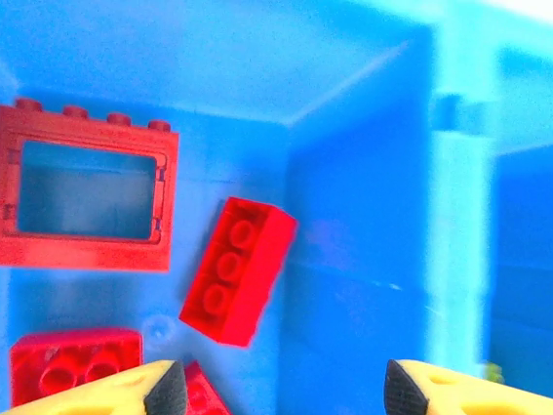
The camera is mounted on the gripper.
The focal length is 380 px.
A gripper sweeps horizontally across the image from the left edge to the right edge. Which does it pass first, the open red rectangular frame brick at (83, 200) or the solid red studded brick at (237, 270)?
the open red rectangular frame brick
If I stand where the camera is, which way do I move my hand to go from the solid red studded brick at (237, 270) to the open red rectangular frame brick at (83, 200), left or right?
left
